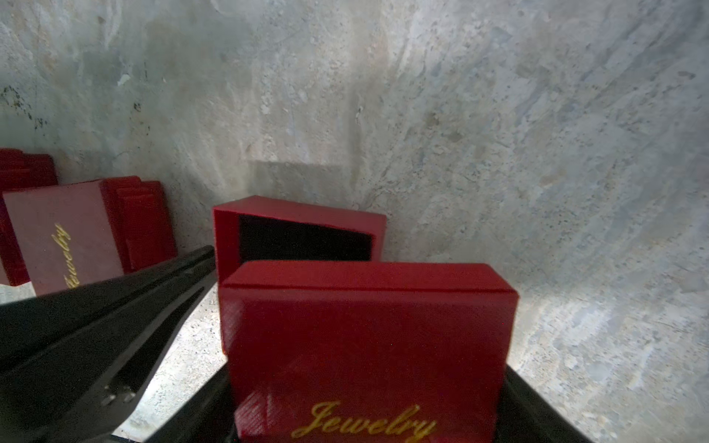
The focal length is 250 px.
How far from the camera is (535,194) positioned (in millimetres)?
118

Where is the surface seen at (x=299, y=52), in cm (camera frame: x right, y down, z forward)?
(-3.2, -8.0, 12.9)

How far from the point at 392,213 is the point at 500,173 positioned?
5.5 centimetres

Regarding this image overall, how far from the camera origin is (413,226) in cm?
13.3

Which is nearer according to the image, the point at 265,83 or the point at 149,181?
the point at 265,83

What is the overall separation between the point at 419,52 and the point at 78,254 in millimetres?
215

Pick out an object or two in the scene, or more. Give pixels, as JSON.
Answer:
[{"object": "red lid", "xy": [363, 337]}]

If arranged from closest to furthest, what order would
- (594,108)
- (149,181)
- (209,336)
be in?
(594,108), (149,181), (209,336)

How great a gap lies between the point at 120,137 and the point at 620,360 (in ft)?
1.026

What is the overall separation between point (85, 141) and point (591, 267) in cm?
31.1

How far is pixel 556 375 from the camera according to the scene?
0.432 ft

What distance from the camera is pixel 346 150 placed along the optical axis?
5.24 inches

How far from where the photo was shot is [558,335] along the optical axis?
128 millimetres

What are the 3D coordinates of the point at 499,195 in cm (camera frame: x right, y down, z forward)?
(6.8, -1.1, 12.1)

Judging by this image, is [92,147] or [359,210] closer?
[359,210]

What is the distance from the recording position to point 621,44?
3.96 inches

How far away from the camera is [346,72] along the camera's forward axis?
12.6cm

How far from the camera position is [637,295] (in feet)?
0.383
